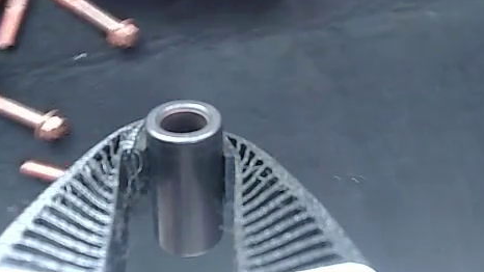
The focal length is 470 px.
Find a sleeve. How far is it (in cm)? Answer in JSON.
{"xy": [186, 179], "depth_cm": 11.9}
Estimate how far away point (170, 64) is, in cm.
31.9
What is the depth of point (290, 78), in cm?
31.0
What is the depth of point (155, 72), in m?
0.32
